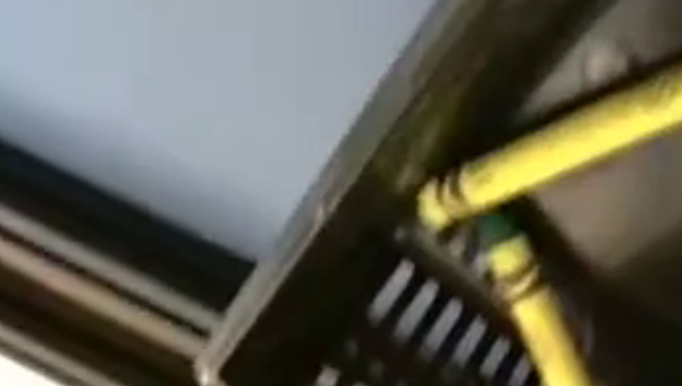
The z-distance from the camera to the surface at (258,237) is 0.217 meters.
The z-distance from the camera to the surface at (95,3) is 0.202 meters.
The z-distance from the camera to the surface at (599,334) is 0.186 meters.
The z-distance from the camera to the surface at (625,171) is 0.161 meters.
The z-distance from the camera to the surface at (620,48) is 0.148 meters.
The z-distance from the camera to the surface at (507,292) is 0.177 meters.
